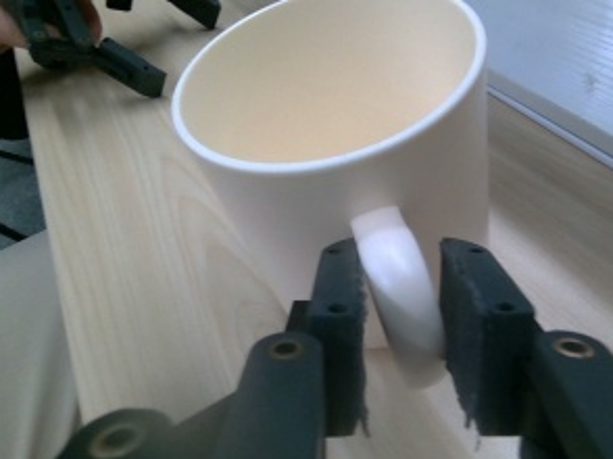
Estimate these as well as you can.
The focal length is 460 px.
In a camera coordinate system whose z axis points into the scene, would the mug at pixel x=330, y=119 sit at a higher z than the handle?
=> yes
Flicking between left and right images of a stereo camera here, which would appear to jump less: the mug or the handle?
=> the mug
